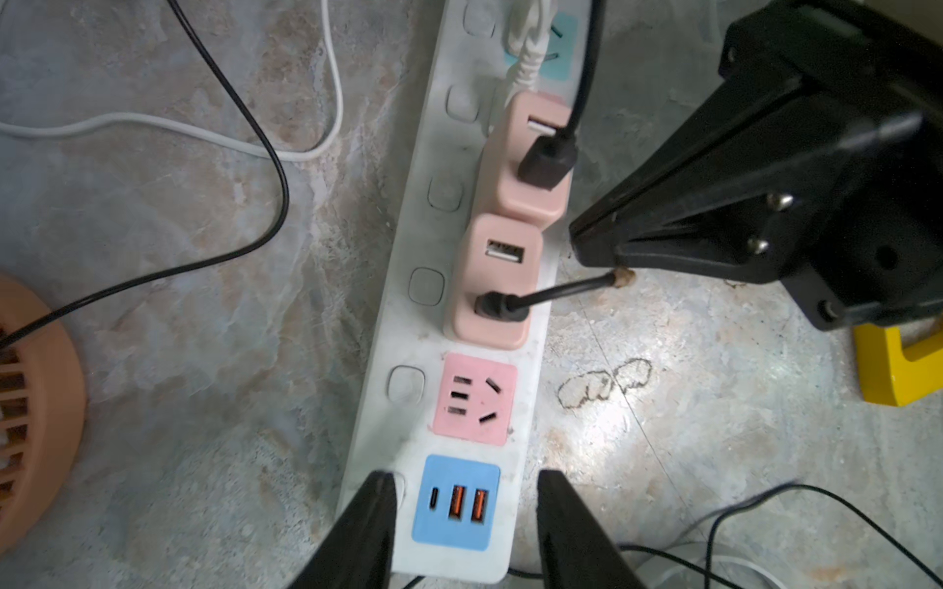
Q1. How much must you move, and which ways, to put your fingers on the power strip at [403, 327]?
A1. left: 2.7 cm, up: 1.2 cm, forward: 6.1 cm

